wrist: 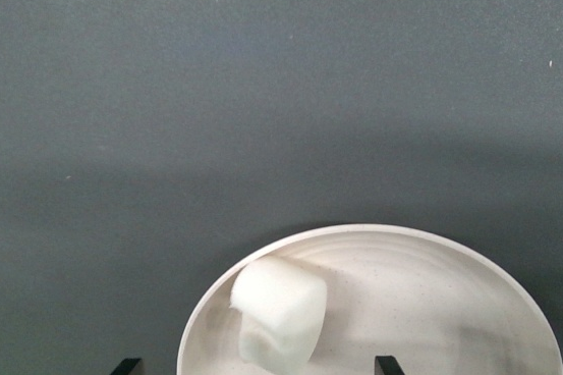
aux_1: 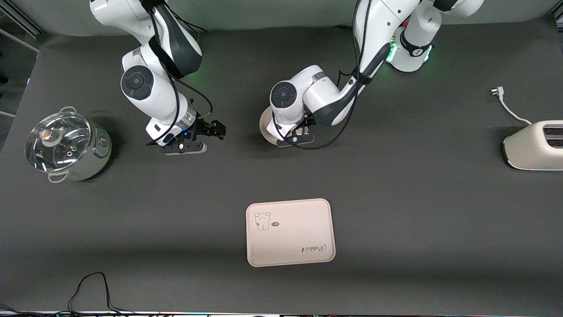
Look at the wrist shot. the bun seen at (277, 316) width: 0.050 metres
